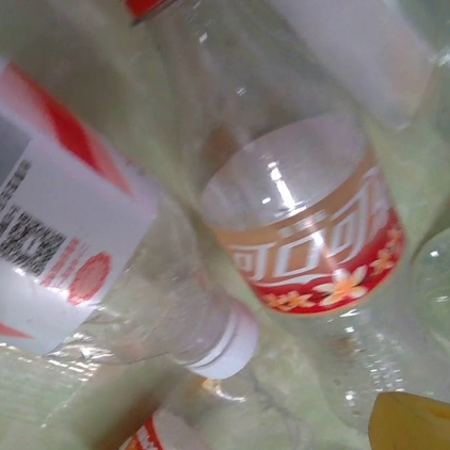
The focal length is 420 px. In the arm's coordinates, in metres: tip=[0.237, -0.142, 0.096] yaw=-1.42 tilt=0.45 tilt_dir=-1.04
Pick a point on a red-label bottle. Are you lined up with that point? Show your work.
Red-label bottle: pixel (28, 245)
Where the gripper would land: (87, 265)
Error right in the picture ≈ -0.026 m
Error up in the picture ≈ 0.031 m
Picture right, in the arm's axes = (cos(yaw), sin(yaw)) = (cos(-1.42), sin(-1.42)) = (0.150, -0.989)
Picture up, in the arm's axes = (-sin(yaw), cos(yaw)) = (0.989, 0.150)
Move = error right * picture right + error up * picture up = -0.026 * (0.150, -0.989) + 0.031 * (0.989, 0.150) = (0.027, 0.030) m
Target = tip + move = (0.237, -0.142) + (0.027, 0.030) = (0.264, -0.112) m
Distance to move = sqrt(0.027^2 + 0.030^2) = 0.040 m
Lined up (within 0.02 m)? 0.040 >= 0.02, so no
